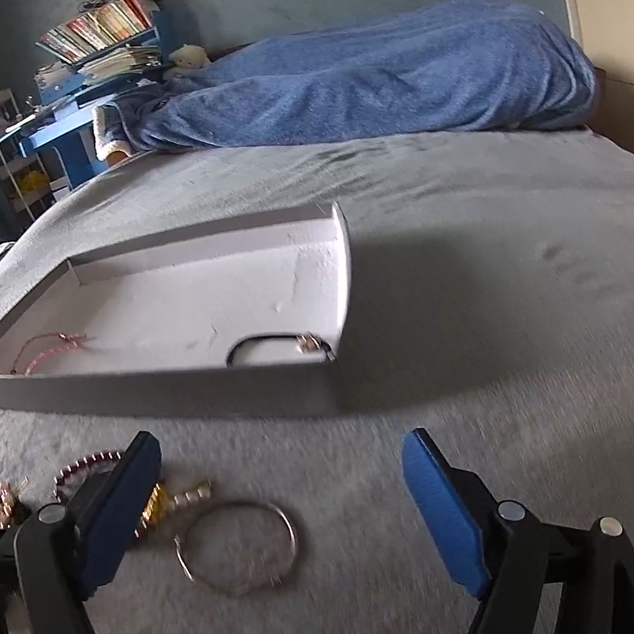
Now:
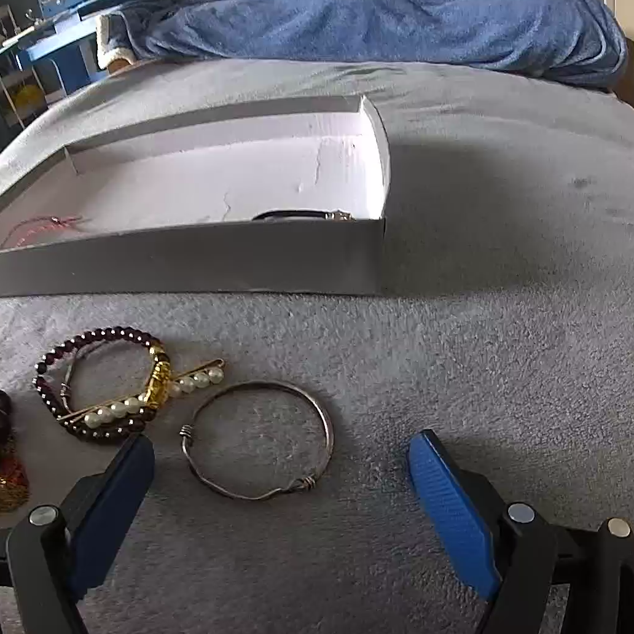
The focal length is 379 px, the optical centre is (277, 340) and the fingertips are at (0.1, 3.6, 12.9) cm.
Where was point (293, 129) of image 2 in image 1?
[273, 240]
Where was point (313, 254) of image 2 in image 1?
[281, 387]
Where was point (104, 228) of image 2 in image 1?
[106, 349]
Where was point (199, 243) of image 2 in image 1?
[188, 382]
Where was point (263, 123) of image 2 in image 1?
[246, 235]
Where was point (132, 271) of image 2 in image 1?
[131, 402]
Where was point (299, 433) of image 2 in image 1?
[270, 541]
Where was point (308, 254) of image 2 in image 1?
[274, 389]
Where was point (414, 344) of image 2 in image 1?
[371, 458]
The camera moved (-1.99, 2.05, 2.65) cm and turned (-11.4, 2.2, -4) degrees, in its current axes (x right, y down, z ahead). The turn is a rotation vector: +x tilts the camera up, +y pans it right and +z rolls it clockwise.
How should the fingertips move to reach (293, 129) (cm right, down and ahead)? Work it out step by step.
In image 1: (273, 240)
Lens distortion: too large to triangulate
Estimated depth ≈ 26.9 cm
Right of the camera ≈ 1.2 cm
Down from the camera ≈ -16.8 cm
Offset = (right, down, depth) - fingertips = (1.2, -16.8, 26.9) - (0.1, 3.6, 12.9) = (1.1, -20.4, 14.0) cm
Between the fingers? no
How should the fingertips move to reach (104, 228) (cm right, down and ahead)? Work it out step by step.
In image 1: (106, 349)
Lens distortion: too large to triangulate
Estimated depth ≈ 22.7 cm
Right of the camera ≈ -11.6 cm
Down from the camera ≈ -7.5 cm
Offset = (right, down, depth) - fingertips = (-11.6, -7.5, 22.7) - (0.1, 3.6, 12.9) = (-11.7, -11.1, 9.8) cm
Between the fingers? no
